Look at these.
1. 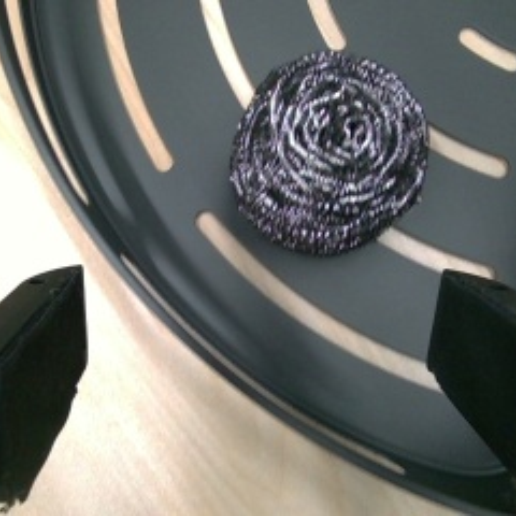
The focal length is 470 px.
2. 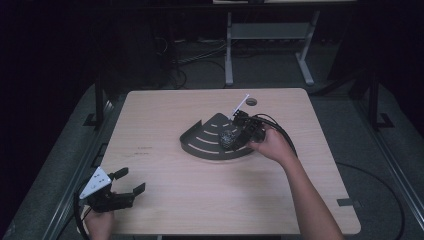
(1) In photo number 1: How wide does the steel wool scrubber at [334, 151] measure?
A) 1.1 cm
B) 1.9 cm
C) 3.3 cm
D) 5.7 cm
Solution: D
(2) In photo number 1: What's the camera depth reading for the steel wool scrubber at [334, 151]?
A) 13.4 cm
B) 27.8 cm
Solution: A
